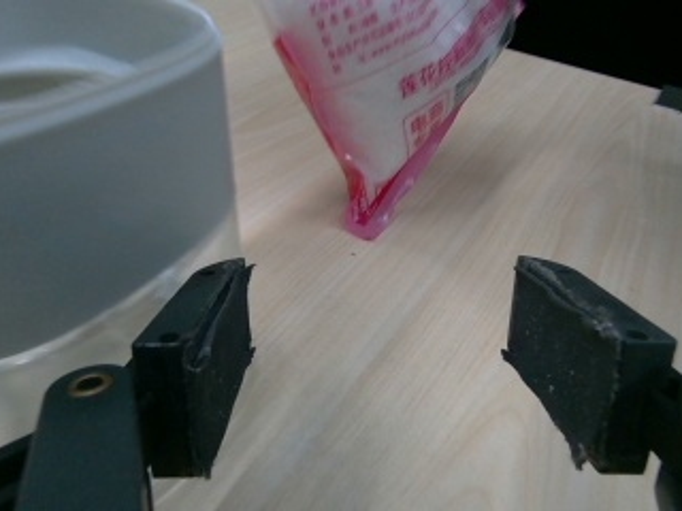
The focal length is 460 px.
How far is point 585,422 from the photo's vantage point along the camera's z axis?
7.5 centimetres

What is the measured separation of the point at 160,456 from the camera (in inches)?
2.80

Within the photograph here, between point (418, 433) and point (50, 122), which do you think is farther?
point (418, 433)

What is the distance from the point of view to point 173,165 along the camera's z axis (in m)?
0.079

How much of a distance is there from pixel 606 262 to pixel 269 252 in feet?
0.491

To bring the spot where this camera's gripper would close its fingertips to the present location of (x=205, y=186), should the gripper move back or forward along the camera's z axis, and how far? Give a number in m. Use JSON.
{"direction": "back", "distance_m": 0.023}

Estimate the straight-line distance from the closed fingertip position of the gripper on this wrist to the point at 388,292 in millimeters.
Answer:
69

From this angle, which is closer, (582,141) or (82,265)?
(82,265)

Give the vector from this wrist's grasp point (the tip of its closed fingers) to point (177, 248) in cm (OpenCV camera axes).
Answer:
(-4.2, -0.9, -2.5)

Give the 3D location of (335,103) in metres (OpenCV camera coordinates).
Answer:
(-0.002, -0.056, 0.169)

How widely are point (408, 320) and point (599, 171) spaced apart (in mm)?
174

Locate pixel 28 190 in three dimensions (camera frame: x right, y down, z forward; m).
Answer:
(-0.041, -0.009, 0.061)

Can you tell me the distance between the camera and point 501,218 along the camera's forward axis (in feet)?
0.737

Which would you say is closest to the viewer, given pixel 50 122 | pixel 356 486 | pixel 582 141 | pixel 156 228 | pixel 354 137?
pixel 50 122

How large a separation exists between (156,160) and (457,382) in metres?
0.119

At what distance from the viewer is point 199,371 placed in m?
0.069

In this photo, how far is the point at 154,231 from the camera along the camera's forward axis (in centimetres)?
8.1

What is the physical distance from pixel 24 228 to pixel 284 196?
16.3cm

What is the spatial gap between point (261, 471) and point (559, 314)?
91 mm

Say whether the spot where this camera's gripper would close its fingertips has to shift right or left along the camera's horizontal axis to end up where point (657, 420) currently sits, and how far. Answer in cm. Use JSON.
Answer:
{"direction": "right", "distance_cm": 3.5}

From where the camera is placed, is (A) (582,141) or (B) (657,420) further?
(A) (582,141)

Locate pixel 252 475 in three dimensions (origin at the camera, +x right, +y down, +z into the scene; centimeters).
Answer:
(-2.4, 6.0, 12.7)

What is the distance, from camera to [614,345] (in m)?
0.067

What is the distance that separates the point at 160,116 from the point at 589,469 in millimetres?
147

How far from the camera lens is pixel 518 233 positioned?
21.7 cm

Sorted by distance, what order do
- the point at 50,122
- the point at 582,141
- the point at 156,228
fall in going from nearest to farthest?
the point at 50,122, the point at 156,228, the point at 582,141

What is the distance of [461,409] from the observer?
146 millimetres
